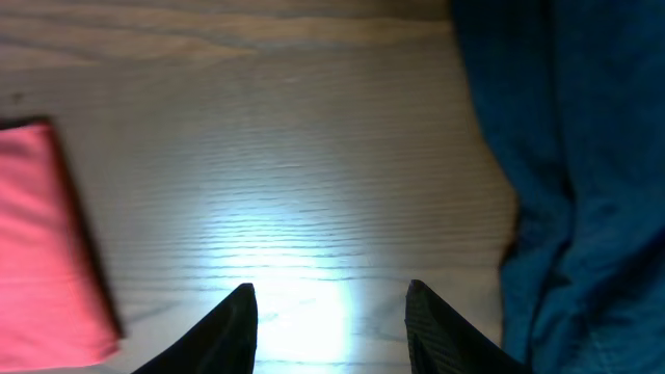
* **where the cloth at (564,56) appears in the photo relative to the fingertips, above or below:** Above.
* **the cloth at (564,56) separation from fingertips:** 21.9 centimetres.
